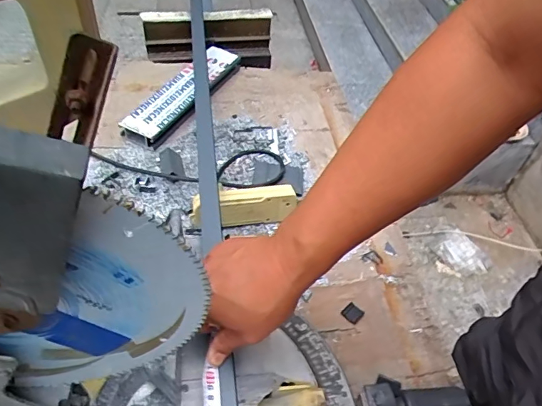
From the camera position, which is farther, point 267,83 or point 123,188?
point 267,83

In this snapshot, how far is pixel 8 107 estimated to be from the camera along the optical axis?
10.11 inches

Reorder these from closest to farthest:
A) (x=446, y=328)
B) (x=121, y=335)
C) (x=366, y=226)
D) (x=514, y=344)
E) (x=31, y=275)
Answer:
1. (x=31, y=275)
2. (x=121, y=335)
3. (x=366, y=226)
4. (x=514, y=344)
5. (x=446, y=328)

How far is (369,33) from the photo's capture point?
239.3cm

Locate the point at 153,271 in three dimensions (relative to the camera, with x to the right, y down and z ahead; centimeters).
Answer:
(-7.0, 4.0, 26.8)

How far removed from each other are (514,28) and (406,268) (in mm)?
454

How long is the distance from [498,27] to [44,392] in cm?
43.8

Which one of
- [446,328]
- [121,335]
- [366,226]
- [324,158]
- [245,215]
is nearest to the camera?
[121,335]

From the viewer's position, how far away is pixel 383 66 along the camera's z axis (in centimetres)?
224.4

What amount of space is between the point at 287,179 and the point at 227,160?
0.115 metres

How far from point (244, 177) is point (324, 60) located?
1642 mm

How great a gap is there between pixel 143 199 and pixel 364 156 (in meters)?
0.490

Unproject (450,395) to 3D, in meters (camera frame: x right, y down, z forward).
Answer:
(0.205, 0.220, 0.516)

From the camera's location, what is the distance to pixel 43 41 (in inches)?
9.36

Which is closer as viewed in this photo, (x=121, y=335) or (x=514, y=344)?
(x=121, y=335)

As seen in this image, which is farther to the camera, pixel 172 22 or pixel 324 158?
pixel 172 22

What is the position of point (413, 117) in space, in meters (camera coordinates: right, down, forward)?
(0.105, -0.063, 0.333)

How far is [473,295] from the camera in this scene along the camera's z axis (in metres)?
1.466

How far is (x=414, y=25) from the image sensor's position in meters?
2.305

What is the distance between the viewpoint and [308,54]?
2630 mm

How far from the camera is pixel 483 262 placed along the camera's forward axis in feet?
5.148

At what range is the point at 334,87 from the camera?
40.13 inches

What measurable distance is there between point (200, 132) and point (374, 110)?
551 mm
